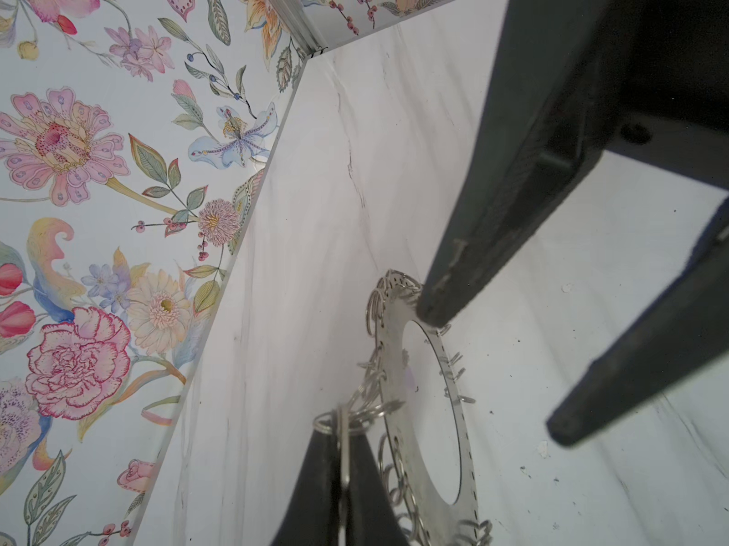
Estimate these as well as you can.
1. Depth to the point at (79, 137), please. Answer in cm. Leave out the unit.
41.5
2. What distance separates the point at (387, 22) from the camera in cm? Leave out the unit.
65.8
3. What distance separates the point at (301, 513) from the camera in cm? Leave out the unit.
6.2
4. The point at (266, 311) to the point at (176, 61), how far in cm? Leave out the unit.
44.7
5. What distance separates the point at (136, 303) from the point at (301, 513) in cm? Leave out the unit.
58.0
